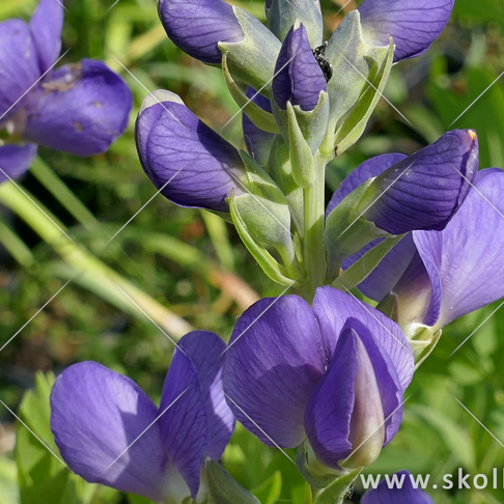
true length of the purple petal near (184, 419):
17 mm.
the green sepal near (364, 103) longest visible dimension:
14 mm.
